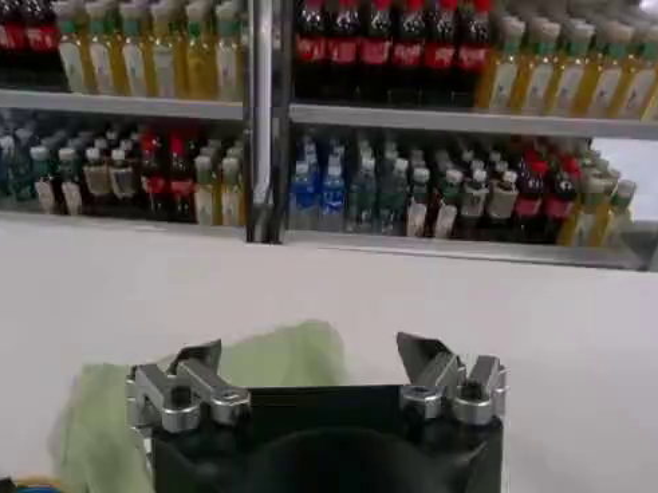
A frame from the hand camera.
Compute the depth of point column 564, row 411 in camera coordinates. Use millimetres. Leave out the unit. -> 283
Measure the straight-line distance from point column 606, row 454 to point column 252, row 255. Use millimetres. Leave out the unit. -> 289
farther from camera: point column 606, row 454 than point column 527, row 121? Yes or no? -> No.
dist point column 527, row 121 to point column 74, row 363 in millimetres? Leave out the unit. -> 1047
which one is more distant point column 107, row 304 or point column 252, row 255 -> point column 252, row 255
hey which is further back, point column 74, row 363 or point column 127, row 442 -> point column 74, row 363
